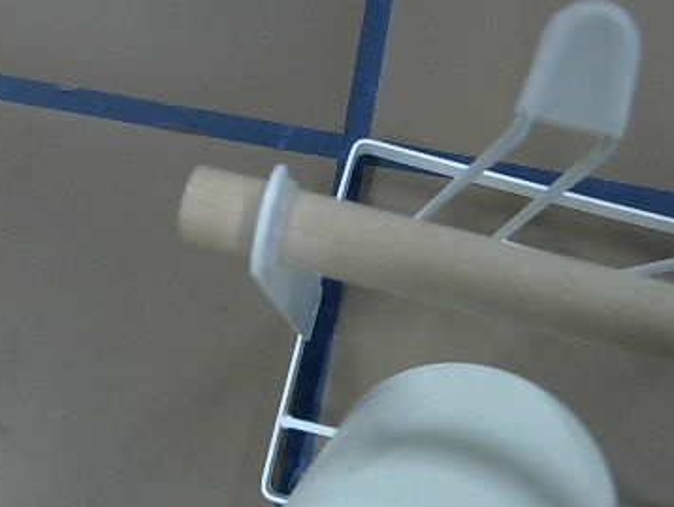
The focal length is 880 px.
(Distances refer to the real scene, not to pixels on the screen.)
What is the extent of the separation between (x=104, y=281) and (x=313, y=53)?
0.380 feet

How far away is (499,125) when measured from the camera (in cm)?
32.9

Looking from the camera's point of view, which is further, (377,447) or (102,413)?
(102,413)

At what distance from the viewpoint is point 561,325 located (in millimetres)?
144

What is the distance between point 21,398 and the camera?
0.316 meters

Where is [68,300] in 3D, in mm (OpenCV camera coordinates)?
(-98, 17, 323)

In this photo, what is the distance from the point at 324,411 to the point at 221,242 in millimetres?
174

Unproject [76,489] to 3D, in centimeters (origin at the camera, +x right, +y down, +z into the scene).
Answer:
(-9.3, 8.4, 31.0)

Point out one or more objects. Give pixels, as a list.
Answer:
- white wire rack [290, 421]

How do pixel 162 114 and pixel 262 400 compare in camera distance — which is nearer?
pixel 262 400

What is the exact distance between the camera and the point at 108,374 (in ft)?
1.041

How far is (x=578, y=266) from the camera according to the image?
0.476 feet

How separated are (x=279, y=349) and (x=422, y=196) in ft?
0.252

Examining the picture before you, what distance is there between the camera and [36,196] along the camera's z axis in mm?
330

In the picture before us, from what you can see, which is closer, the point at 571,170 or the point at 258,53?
the point at 571,170

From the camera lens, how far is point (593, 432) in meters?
0.308

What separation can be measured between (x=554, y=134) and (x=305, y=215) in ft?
0.675

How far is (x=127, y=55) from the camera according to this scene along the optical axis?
0.339 m
